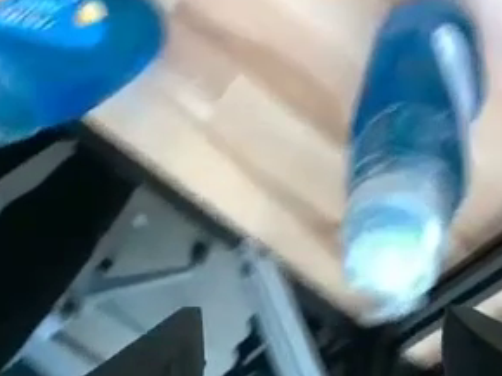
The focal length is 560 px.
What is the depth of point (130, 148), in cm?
36.6
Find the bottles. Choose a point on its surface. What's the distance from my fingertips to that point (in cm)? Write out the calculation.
Where the fingertips would meet: pixel (338, 335), depth: about 10.9 cm
Bottles: pixel (399, 193), depth: about 15.4 cm
Ahead = object depth - fingertip depth = 15.4 - 10.9 = 4.5 cm
Right of the fingertips: about 2.1 cm
Down from the fingertips: about -3.1 cm
Total distance = sqrt(ahead^2 + right^2 + down^2) = sqrt(4.5^2 + 2.1^2 + (-3.1)^2) = 5.9 cm
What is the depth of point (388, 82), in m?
0.196
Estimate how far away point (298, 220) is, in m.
0.358
